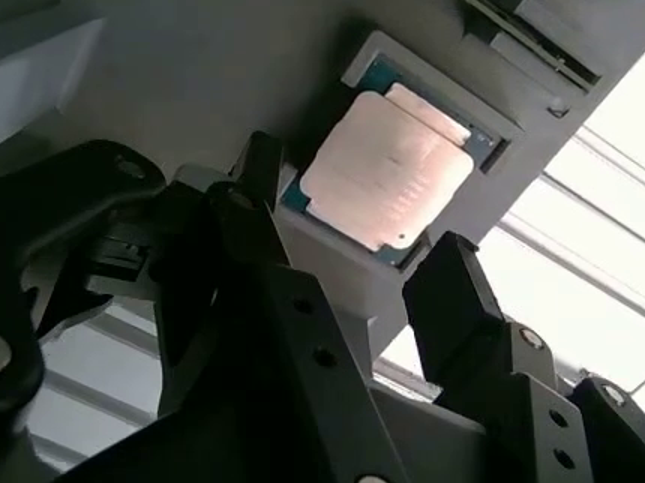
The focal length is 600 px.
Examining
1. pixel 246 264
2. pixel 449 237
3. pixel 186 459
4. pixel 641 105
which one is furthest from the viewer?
pixel 641 105

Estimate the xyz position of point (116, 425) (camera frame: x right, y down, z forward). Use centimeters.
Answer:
(-9.1, 8.1, 25.9)

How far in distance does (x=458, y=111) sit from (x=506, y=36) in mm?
28

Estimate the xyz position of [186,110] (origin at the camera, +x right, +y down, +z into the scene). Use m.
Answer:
(-0.043, -0.041, 0.187)

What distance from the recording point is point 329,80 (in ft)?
0.601

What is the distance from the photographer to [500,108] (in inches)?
7.35

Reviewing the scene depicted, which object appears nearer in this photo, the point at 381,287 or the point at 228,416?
the point at 228,416

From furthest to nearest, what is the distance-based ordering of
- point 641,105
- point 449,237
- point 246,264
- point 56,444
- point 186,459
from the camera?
point 56,444
point 641,105
point 449,237
point 246,264
point 186,459

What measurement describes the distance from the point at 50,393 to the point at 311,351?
21.3 cm

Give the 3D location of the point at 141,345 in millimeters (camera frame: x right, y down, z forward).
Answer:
(-73, 42, 240)

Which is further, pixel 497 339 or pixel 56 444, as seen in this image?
pixel 56 444

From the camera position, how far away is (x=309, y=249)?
211 mm

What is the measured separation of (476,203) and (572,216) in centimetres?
4.0

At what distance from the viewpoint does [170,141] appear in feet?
0.630

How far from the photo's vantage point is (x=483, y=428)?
0.305 ft

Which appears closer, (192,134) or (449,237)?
(449,237)

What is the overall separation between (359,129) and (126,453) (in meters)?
0.129

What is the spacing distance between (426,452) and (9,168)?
0.173 metres

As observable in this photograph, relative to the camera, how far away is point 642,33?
17.7 centimetres

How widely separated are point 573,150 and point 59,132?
17.1 centimetres

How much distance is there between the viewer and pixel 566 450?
0.085m

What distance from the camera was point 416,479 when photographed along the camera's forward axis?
7.5 cm

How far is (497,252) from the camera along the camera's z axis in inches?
8.65
